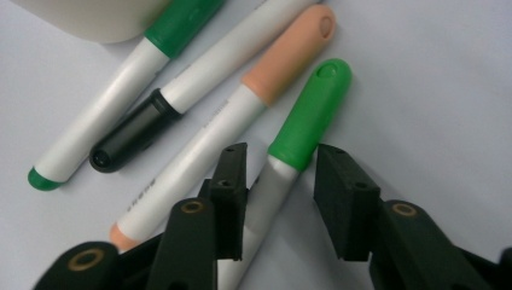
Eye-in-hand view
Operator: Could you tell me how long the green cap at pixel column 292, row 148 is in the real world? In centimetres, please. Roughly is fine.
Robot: Best guess, 5 centimetres.
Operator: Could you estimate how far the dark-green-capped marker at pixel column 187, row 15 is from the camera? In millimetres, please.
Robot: Roughly 119 millimetres from the viewpoint.
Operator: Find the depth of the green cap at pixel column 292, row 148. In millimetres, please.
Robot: 103 millimetres from the camera.
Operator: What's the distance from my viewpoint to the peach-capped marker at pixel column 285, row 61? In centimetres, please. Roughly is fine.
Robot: 11 centimetres, roughly.
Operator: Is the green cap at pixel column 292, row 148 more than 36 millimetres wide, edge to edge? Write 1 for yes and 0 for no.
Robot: 0
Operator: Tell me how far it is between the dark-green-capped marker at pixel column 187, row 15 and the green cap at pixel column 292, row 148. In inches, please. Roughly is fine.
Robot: 3 inches
